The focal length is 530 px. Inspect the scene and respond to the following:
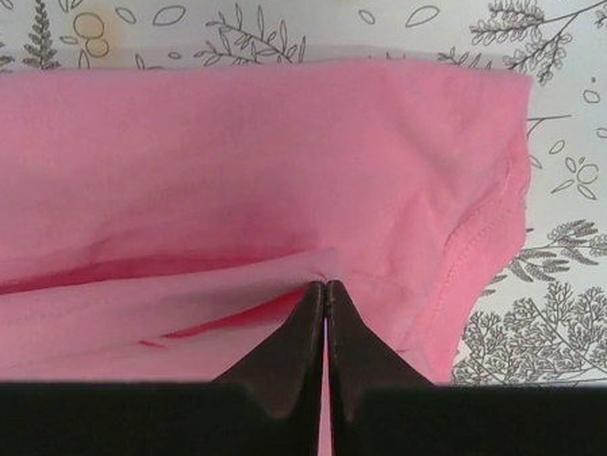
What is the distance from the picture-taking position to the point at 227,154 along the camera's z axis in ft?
0.54

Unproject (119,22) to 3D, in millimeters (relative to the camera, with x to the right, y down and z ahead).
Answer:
(-56, -63, 165)

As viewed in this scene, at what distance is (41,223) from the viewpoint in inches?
6.57

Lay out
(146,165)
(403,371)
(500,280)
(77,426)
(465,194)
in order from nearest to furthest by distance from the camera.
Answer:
(77,426), (403,371), (146,165), (465,194), (500,280)

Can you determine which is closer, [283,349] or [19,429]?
[19,429]

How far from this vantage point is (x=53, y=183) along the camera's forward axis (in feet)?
0.52

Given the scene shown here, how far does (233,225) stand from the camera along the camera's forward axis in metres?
0.18

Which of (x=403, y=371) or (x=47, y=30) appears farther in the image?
(x=47, y=30)

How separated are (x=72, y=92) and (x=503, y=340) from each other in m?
0.19

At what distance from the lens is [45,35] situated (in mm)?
165

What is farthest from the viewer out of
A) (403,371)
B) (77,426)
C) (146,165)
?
(146,165)

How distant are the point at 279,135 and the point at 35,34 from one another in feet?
0.26

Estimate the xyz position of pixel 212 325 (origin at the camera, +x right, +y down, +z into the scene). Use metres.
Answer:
(-0.030, 0.033, 0.181)

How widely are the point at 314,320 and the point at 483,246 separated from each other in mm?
106

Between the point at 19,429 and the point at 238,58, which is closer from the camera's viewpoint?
the point at 19,429

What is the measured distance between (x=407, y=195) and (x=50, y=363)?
13.3cm

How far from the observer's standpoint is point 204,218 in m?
0.17

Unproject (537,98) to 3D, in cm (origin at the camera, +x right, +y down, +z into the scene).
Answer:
(8.2, -4.6, 18.2)

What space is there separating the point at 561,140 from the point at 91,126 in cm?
15.9

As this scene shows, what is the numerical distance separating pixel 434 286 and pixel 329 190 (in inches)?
2.22

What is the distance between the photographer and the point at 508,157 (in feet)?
0.59

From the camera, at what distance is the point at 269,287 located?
0.17 metres

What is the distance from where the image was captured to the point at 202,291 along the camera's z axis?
172 millimetres
